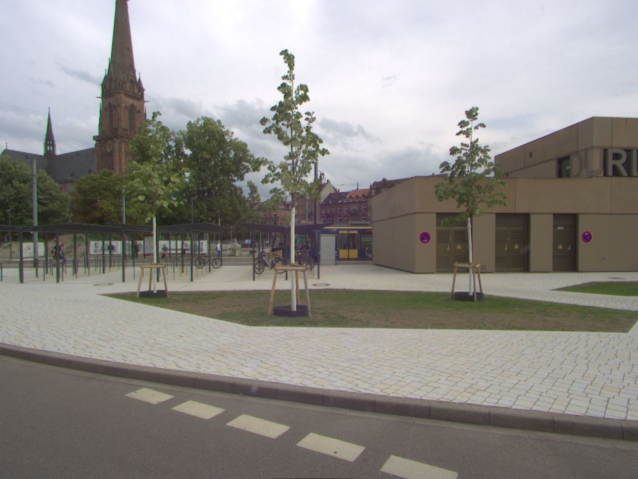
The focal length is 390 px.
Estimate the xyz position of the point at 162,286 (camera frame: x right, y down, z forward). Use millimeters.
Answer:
(-6353, 1849, 15778)

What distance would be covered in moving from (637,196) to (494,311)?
15784 mm

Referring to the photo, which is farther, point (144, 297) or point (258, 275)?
point (258, 275)

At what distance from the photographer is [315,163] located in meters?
9.31

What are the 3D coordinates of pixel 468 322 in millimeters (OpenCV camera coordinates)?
(3131, 1679, 8239)

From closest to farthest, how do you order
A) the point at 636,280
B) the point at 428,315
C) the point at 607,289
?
the point at 428,315 → the point at 607,289 → the point at 636,280

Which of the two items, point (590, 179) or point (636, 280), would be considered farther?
point (590, 179)

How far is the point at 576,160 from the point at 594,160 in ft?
3.77

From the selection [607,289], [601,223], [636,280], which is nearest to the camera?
[607,289]

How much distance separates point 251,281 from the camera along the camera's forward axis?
17693mm

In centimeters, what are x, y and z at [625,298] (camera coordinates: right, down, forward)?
(913, 169, 1183)

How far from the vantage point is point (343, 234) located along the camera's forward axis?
3417cm

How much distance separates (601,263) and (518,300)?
11545 millimetres

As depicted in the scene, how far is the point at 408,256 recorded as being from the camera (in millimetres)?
20177

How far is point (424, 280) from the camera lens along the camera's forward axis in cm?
1700

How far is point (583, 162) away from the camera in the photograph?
67.3 ft

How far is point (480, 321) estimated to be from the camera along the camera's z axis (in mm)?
8443

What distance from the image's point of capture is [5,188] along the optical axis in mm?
62951

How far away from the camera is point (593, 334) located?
705 cm

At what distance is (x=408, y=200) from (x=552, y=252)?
7468 millimetres

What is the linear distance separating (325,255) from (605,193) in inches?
630

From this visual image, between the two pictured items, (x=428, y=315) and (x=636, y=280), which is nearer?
(x=428, y=315)

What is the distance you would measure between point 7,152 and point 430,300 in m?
81.7
